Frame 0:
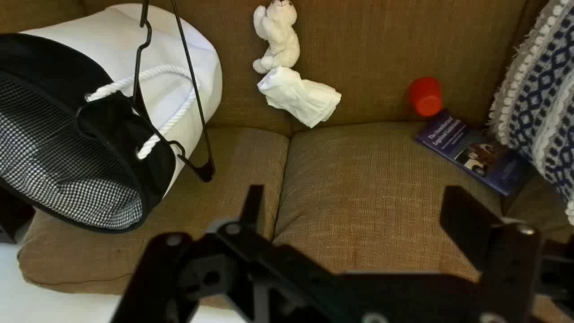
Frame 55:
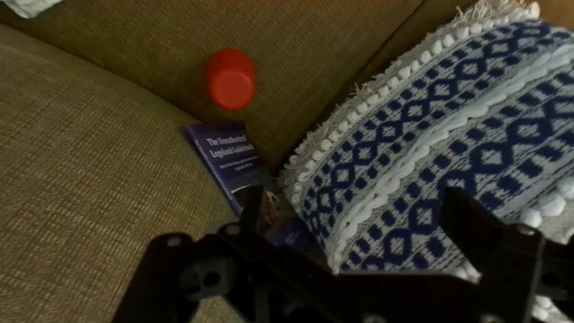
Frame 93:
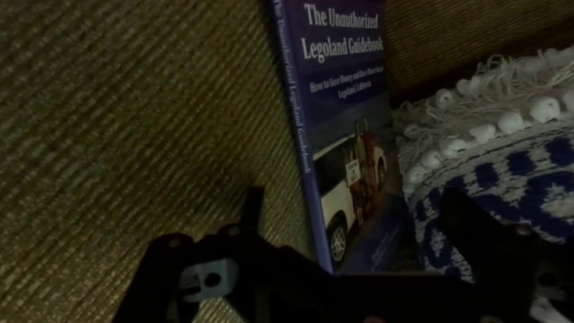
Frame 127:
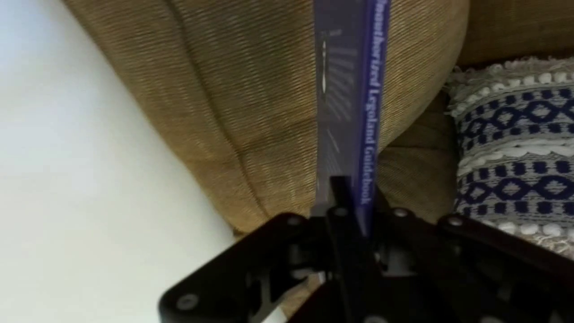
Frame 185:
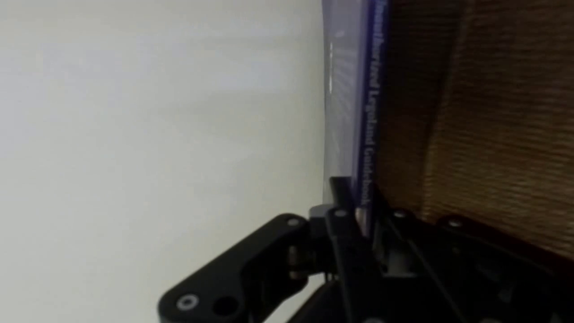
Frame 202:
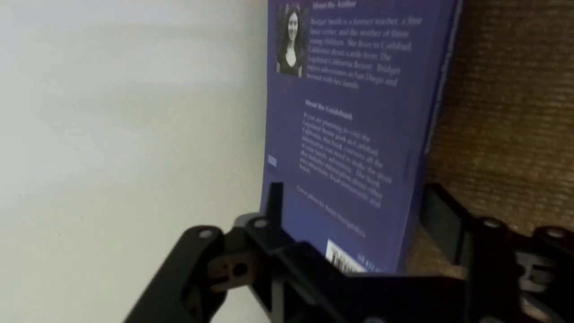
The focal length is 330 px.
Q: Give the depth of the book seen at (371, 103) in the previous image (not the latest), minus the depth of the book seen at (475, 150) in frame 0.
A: -64.7cm
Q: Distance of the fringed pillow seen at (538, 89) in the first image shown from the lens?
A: about 64.9cm
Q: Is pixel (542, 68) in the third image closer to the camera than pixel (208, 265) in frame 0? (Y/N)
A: N
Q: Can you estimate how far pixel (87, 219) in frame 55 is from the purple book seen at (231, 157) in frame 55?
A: about 20.3cm
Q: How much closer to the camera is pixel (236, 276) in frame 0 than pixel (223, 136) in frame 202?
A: 21.3cm
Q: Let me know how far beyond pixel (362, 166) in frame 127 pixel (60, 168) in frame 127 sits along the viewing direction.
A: about 23.7cm
